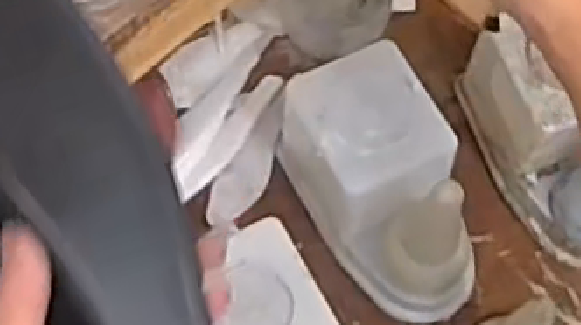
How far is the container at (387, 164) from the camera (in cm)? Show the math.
Endpoints: (318, 67), (457, 313)
Physical span ≈ 22.4 cm
Span in pixels = √((457 - 318)² + (313 - 67)²) = 283 px
Focal length ≈ 1000 px
Depth = focal length × physical span / span in pixels = 1000 × 22.4 / 283 = 79.2 cm
